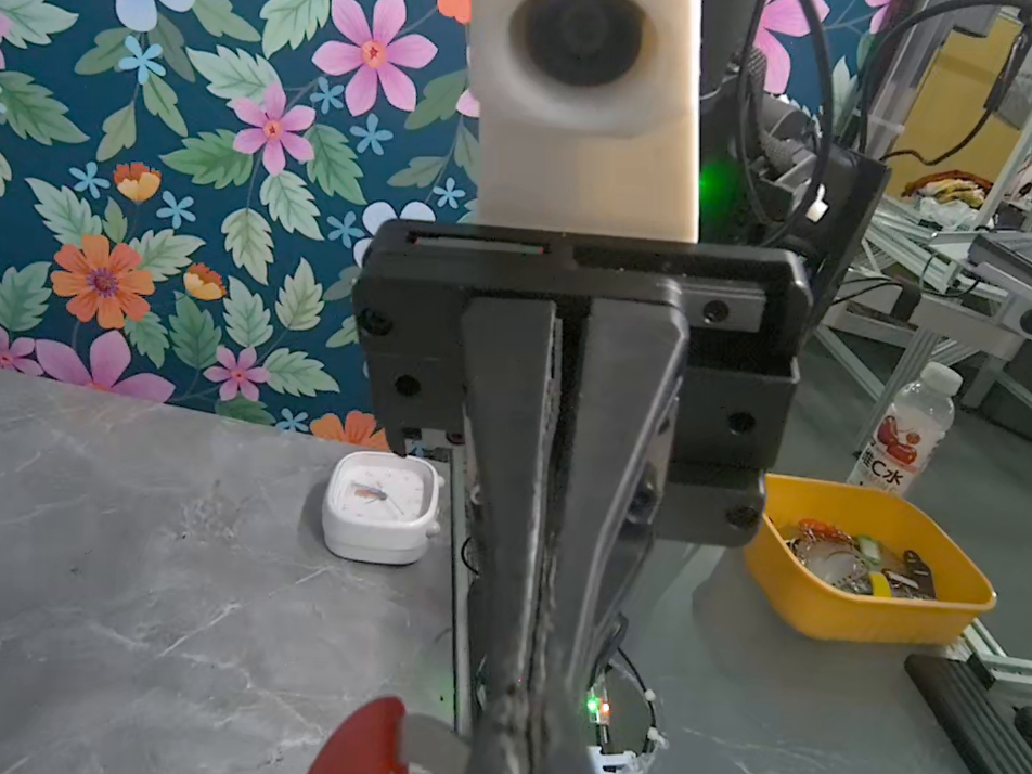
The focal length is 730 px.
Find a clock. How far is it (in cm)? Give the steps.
Location: (378, 516)
Opposite edges: (323, 502), (438, 512)
Size in pixels = √((438 - 323)² + (512 - 502)²) = 115 px
Real size ≈ 9.3 cm
Depth = focal length · real size / size in pixels = 730 · 9.3 / 115 = 59.0 cm
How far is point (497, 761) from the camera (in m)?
0.08
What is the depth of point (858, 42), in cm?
66.2
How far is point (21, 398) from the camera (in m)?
0.62
